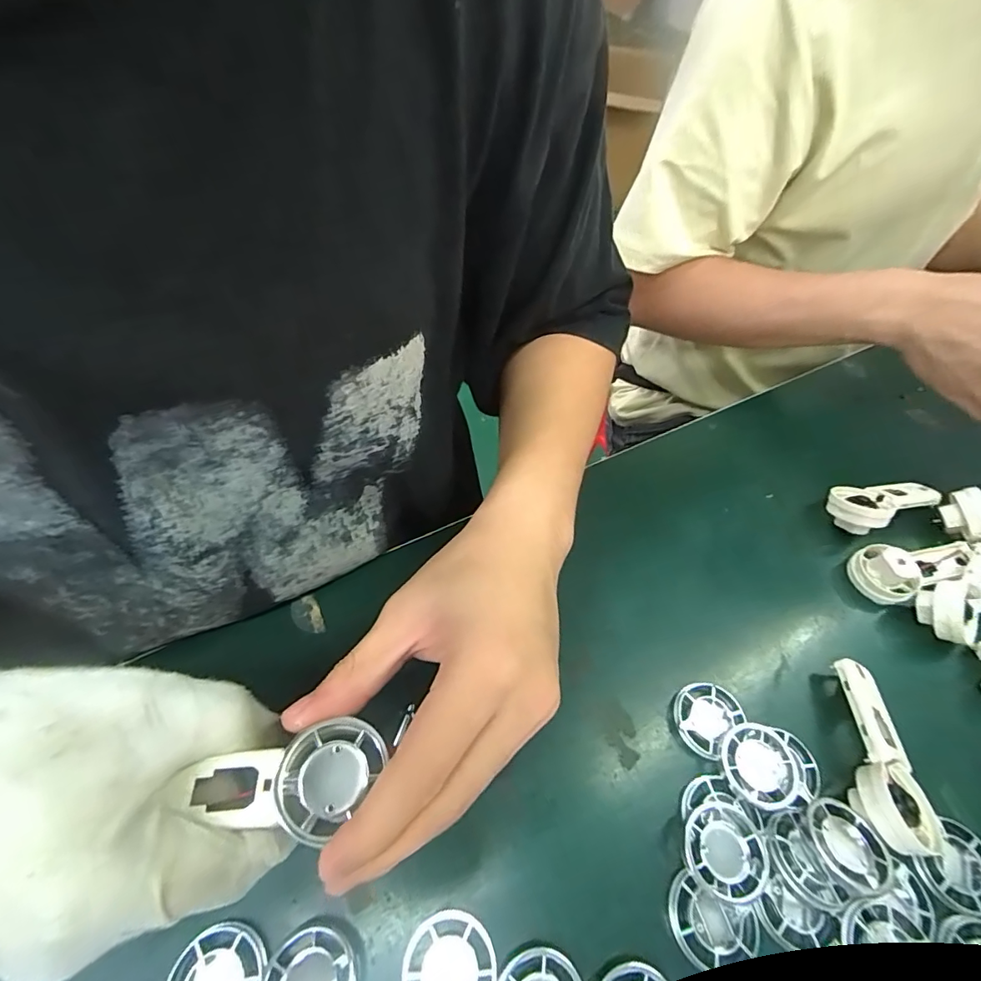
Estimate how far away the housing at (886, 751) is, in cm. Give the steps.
Opposite edges: (834, 662), (927, 857)
Actual size: about 11.5 cm
Size in the image = sqrt((927 - 834)^2 + (857 - 662)^2) = 216 px
Focal length: about 480 px
Distance = focal length * actual size / size in the image = 480 * 11.5 / 216 = 25.6 cm
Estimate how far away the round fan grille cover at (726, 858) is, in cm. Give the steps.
Opposite edges: (726, 802), (726, 900)
Actual size: about 4.7 cm
Size in the image = 900 - 802 = 98 px
Distance = focal length * actual size / size in the image = 480 * 4.7 / 98 = 23.0 cm
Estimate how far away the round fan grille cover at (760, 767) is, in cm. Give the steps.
Opposite edges: (760, 724), (761, 809)
Actual size: about 4.4 cm
Size in the image = sqrt((761 - 760)^2 + (809 - 724)^2) = 85 px
Distance = focal length * actual size / size in the image = 480 * 4.4 / 85 = 24.8 cm
